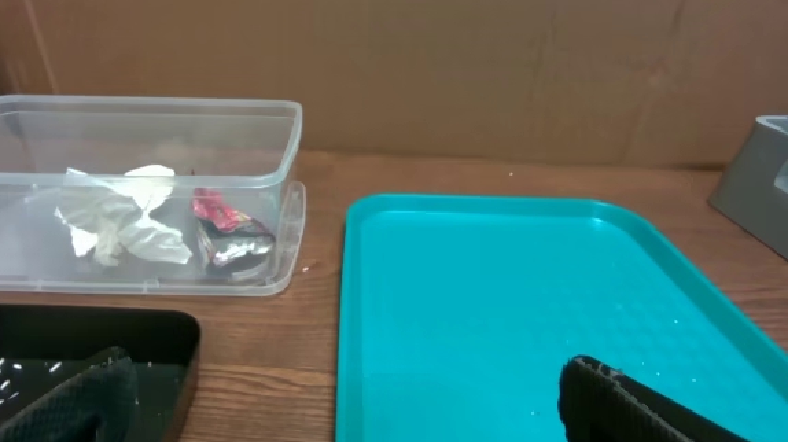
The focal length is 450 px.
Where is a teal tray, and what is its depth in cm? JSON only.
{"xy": [512, 309], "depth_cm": 35.4}
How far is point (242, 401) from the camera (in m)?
0.28
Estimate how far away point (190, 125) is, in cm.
45.6
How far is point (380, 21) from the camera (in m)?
0.52
